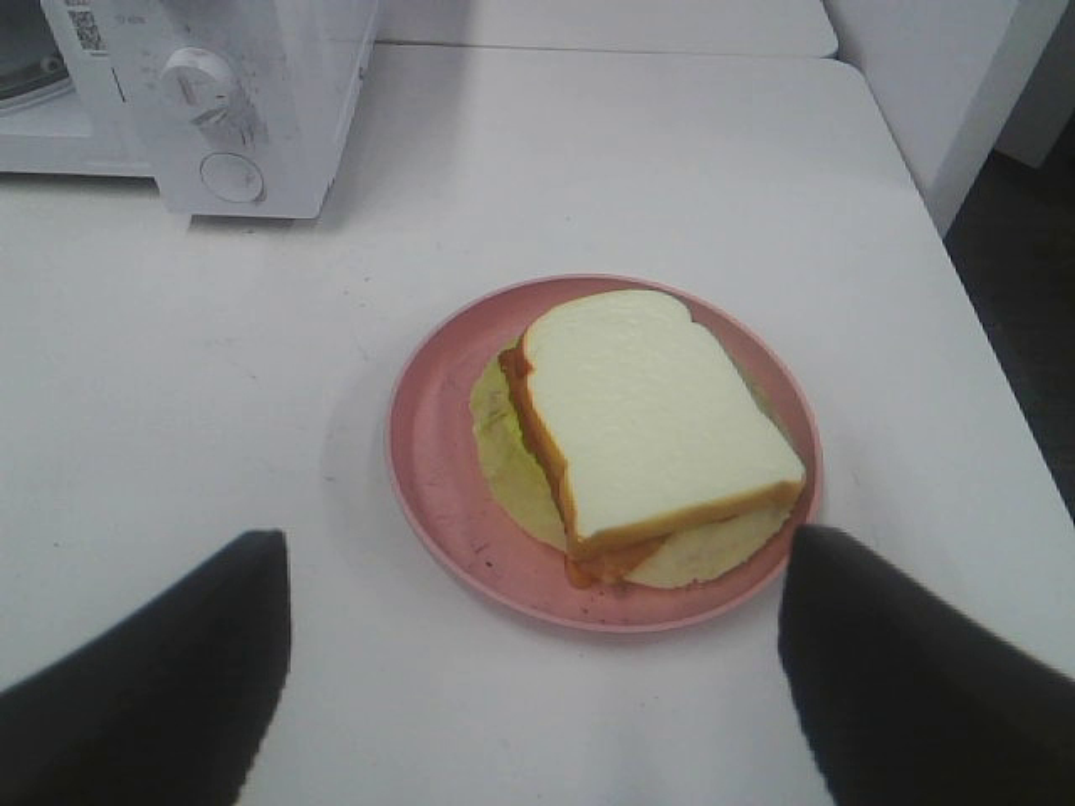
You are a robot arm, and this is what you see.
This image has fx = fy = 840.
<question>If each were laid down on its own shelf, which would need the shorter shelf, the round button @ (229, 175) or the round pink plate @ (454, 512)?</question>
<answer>The round button</answer>
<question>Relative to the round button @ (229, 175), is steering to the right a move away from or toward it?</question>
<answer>Away from</answer>
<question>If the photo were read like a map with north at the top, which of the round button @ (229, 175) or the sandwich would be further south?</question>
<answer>The sandwich</answer>
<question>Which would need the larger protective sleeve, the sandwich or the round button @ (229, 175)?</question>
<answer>The sandwich</answer>
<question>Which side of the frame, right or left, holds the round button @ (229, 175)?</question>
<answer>Left</answer>
